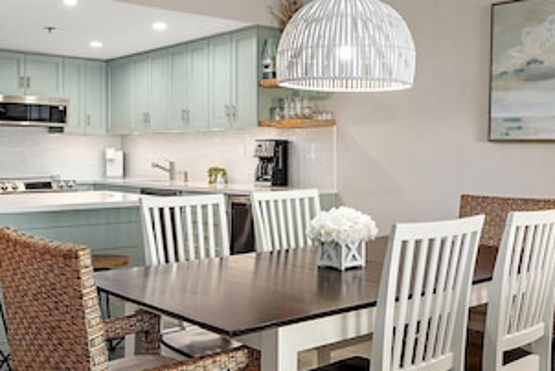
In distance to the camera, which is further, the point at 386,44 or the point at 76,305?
the point at 386,44

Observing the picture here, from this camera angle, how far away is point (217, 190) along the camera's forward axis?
539 centimetres

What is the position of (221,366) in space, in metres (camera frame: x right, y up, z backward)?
(-0.15, -0.49, -1.85)

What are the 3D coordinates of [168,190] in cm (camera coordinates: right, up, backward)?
(-94, -4, -582)

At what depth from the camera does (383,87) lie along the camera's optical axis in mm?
2765

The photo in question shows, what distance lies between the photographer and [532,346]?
293cm

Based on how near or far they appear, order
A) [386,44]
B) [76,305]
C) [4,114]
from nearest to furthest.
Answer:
[76,305] < [386,44] < [4,114]

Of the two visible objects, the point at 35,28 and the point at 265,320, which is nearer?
the point at 265,320

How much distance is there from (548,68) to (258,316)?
267 centimetres

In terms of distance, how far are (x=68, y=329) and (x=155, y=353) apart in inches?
32.9

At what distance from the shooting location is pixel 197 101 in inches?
228

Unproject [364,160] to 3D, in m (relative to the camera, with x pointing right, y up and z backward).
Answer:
(0.61, 0.18, -4.83)

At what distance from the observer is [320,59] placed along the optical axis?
2.55 meters

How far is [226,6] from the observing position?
4.91 metres

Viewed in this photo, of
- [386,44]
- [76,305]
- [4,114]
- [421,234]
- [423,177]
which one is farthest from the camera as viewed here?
[4,114]

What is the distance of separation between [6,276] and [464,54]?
3.19 m

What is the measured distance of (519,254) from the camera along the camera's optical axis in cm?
226

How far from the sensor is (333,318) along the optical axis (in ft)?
6.47

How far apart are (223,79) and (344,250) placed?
3.25m

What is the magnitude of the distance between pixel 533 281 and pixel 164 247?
153 centimetres

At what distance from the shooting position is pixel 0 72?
6215 mm

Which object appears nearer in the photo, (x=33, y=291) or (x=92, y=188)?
(x=33, y=291)

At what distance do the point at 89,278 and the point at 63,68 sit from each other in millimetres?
5536
